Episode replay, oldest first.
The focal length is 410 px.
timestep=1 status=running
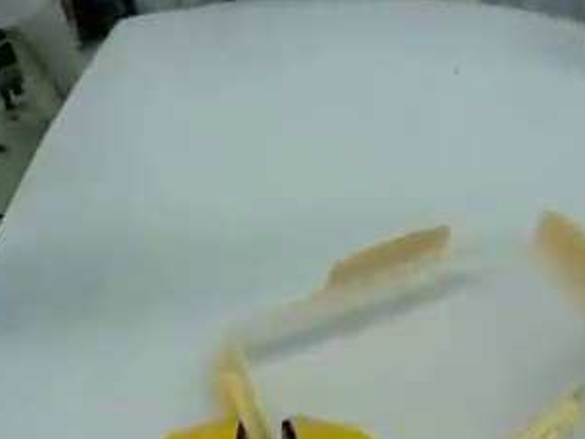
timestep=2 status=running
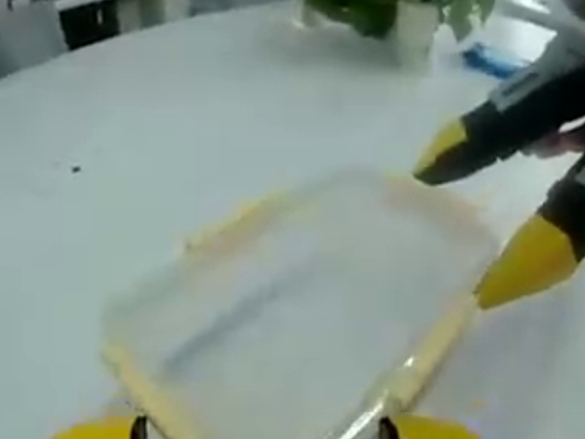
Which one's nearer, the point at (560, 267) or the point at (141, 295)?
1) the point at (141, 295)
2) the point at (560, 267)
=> 2
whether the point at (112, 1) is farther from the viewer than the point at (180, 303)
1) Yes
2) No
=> 1
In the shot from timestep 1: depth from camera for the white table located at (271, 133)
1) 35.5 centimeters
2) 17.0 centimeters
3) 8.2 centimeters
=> 1
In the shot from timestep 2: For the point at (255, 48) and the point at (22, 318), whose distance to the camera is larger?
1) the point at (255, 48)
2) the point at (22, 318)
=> 1
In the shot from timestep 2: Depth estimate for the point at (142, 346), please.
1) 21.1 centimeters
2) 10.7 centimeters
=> 1
